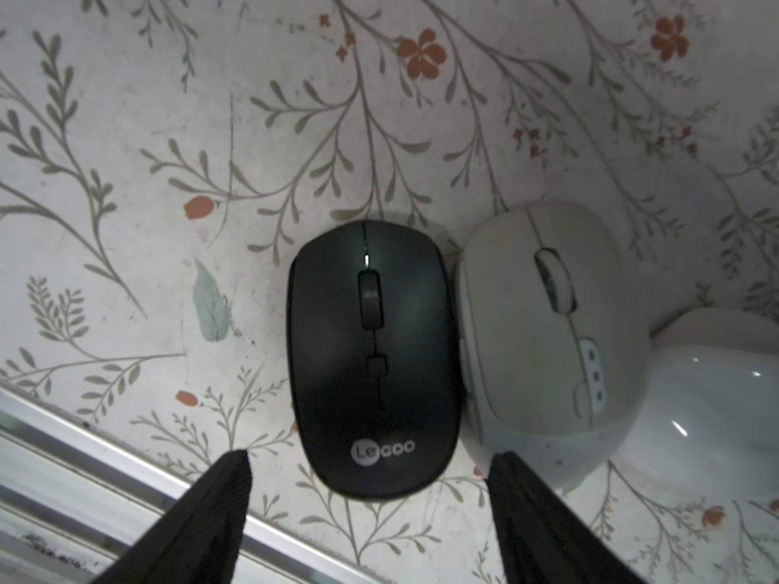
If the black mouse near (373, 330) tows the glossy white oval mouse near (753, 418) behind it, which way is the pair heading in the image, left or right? Left.
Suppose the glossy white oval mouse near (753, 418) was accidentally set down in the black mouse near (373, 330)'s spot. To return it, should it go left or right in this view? Right.
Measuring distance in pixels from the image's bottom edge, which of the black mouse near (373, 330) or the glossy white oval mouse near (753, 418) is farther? The black mouse.
